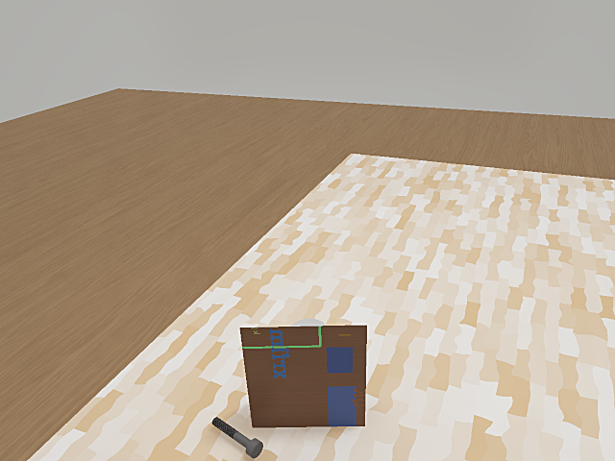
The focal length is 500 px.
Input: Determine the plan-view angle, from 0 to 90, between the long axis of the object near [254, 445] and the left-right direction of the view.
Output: 38°.
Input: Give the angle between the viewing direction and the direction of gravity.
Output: 63°.
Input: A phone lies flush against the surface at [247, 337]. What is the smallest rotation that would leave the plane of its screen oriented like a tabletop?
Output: 90°.
